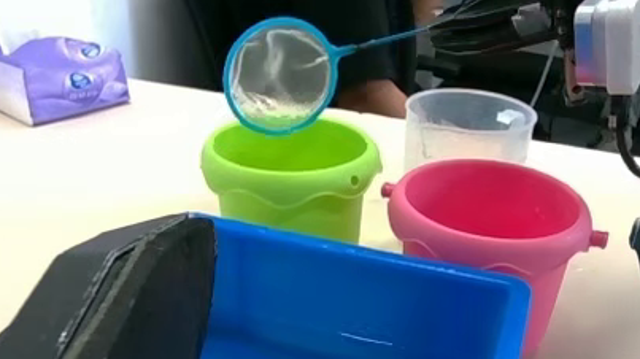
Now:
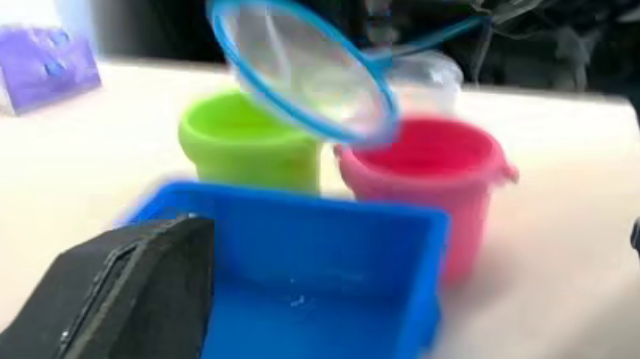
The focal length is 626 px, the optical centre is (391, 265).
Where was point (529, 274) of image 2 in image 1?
out of view
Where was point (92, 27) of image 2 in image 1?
[132, 49]
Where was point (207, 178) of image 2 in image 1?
[229, 214]
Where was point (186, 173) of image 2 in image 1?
[208, 207]
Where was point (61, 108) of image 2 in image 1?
[82, 123]
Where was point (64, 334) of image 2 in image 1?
on the gripper
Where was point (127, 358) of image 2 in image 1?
on the gripper
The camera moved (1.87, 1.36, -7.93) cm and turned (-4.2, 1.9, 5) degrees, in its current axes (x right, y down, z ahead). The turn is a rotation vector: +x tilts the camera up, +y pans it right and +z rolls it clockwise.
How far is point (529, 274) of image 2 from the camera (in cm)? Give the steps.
Same point in image 1: out of view, so can't triangulate
Estimated depth ≈ 45.2 cm
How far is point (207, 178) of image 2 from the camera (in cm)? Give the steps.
Same point in image 1: (229, 214)
Lens distortion: small
With the camera's turn undone = (229, 214) rotated by (4.2, -1.9, -5) degrees = (199, 182)
Shift in x = 199 − 207 = -8 px, too small to triangulate
Estimated depth ≈ 43.3 cm
